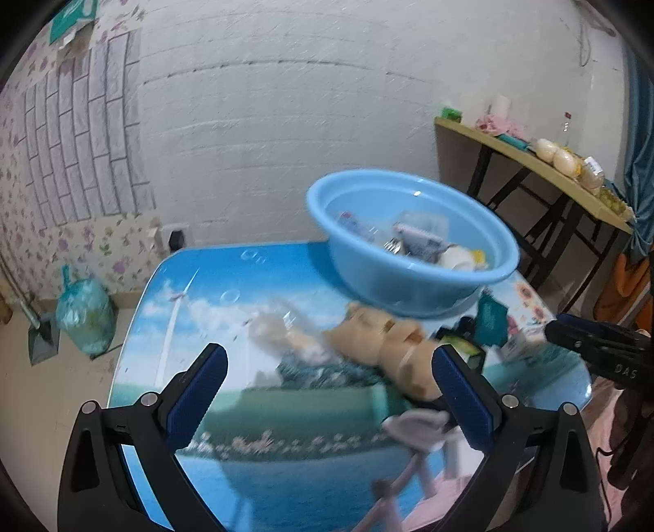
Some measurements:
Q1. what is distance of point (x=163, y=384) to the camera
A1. 17.6 cm

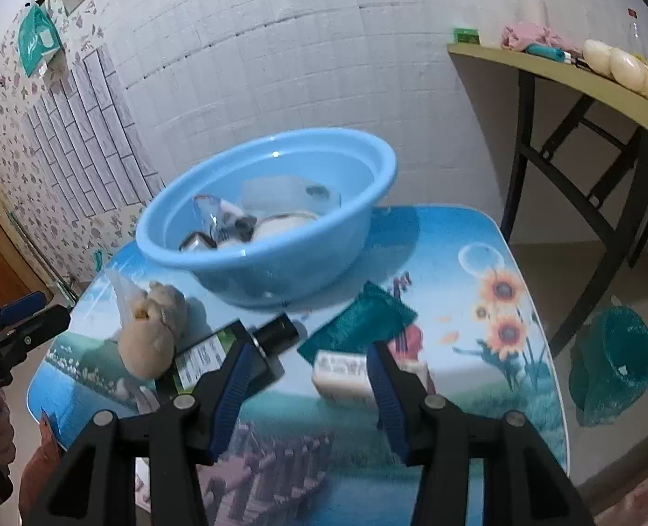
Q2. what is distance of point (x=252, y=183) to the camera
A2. 26.5 cm

